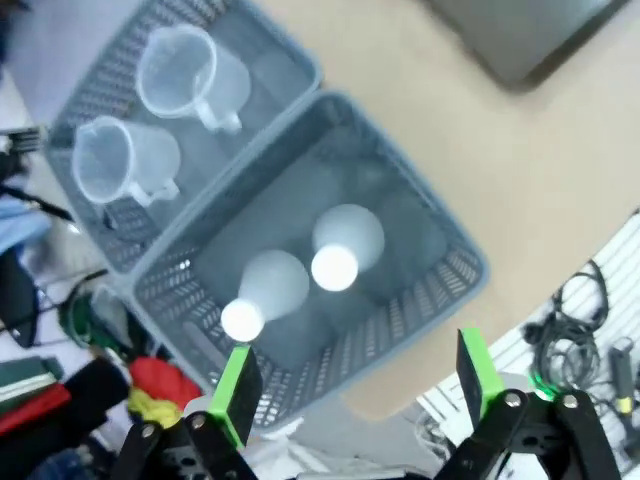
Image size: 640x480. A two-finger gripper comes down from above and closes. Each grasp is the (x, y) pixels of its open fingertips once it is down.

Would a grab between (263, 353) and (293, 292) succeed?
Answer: No

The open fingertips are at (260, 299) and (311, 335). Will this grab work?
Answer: No

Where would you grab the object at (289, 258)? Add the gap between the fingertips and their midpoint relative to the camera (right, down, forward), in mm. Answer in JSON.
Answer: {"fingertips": [[224, 290], [283, 317]], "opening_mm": 64, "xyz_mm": [-67, 56, 344]}

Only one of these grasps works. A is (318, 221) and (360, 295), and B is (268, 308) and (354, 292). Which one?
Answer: A

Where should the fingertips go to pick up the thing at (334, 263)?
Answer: [[308, 247], [368, 273]]

